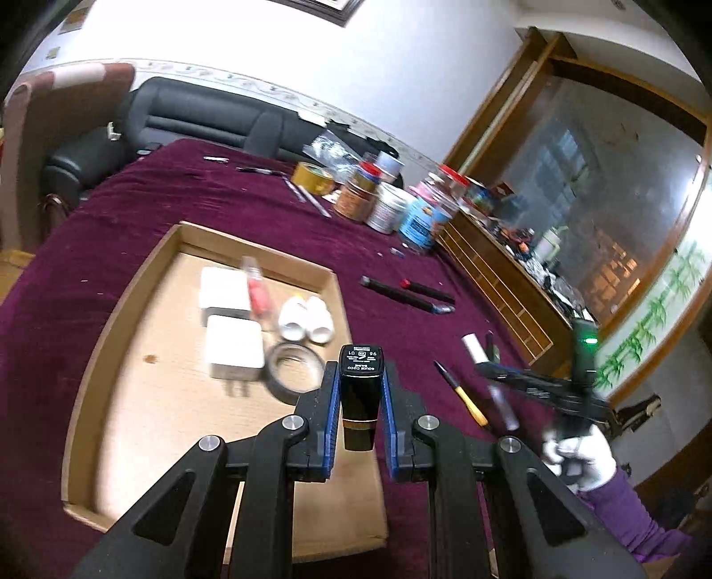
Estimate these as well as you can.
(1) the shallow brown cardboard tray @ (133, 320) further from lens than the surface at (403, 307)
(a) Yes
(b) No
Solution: (b) No
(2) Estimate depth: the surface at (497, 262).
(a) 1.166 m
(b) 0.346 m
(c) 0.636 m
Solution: (a) 1.166 m
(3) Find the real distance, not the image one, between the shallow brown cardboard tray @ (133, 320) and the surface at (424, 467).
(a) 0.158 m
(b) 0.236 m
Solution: (b) 0.236 m
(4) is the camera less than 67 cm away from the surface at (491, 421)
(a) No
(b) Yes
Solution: (b) Yes
